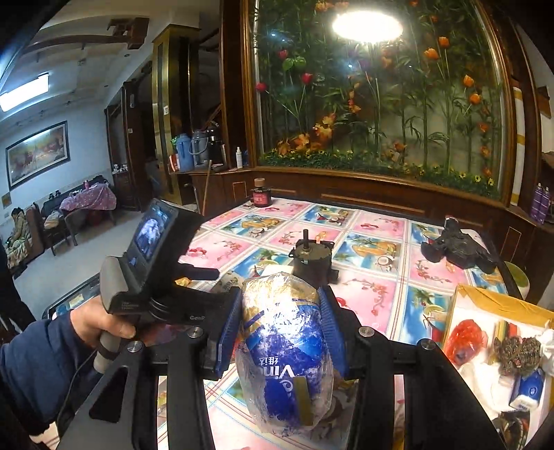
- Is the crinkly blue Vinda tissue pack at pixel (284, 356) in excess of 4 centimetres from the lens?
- Yes
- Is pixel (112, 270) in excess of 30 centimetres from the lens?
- No
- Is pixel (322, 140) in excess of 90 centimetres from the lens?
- Yes
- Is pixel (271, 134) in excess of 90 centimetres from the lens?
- Yes
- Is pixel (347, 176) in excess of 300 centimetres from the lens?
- No
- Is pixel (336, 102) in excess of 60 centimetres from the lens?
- Yes
